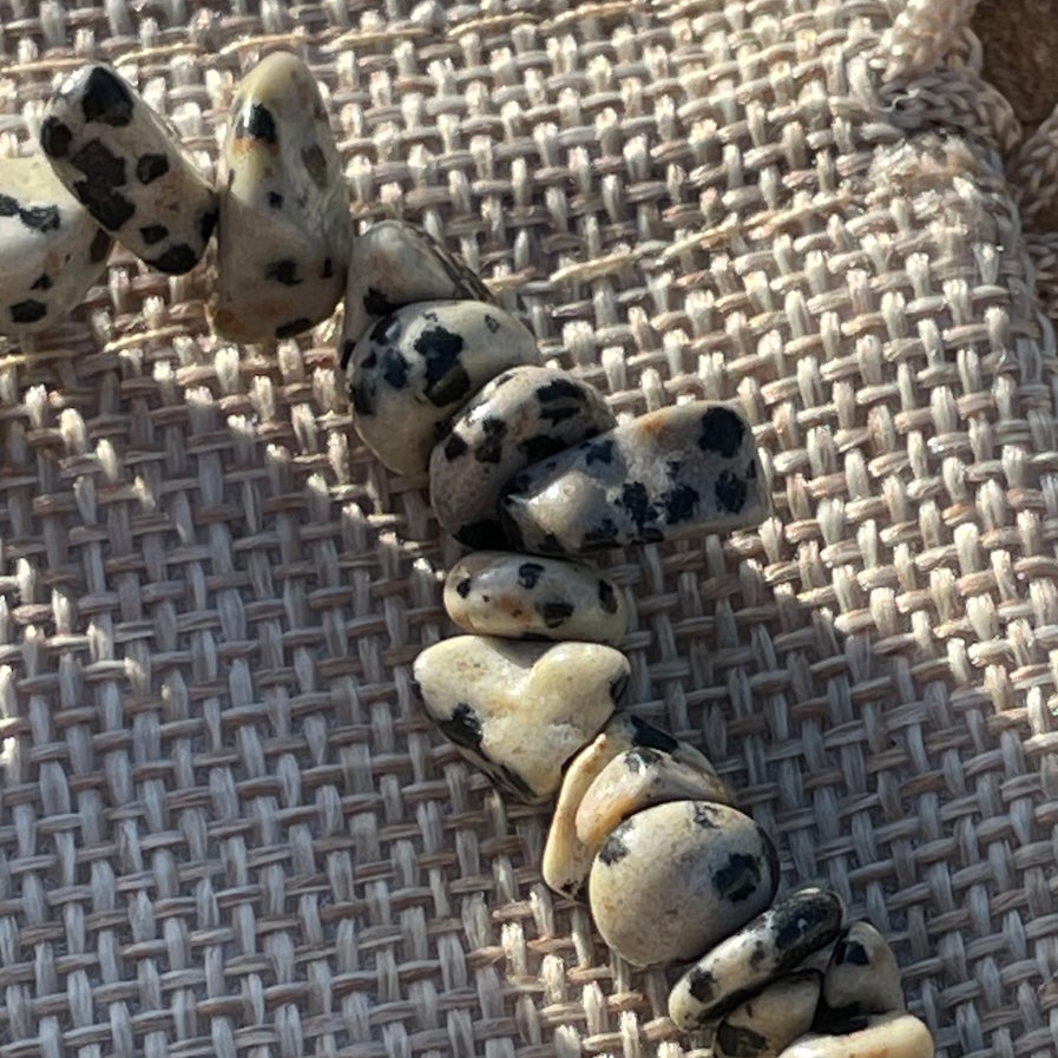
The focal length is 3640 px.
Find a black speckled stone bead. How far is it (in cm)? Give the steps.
Pixel: (639, 486)
Endpoints: (495, 519), (757, 458)
Span in the image = sqrt((757 - 495)^2 + (519 - 458)^2) = 269 px
Actual span ≈ 1.0 cm
Depth = focal length * actual span / span in the image = 3640 * 1.0 / 269 = 13.5 cm
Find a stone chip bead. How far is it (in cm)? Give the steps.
Pixel: (280, 207)
Endpoints: (278, 340), (282, 50)
Span in the image = sqrt((282 - 278)^2 + (340 - 50)^2) = 290 px
Actual span ≈ 1.1 cm
Depth = focal length * actual span / span in the image = 3640 * 1.1 / 290 = 13.8 cm
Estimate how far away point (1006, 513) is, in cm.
14.1
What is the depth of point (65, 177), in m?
0.137
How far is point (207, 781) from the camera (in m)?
0.139
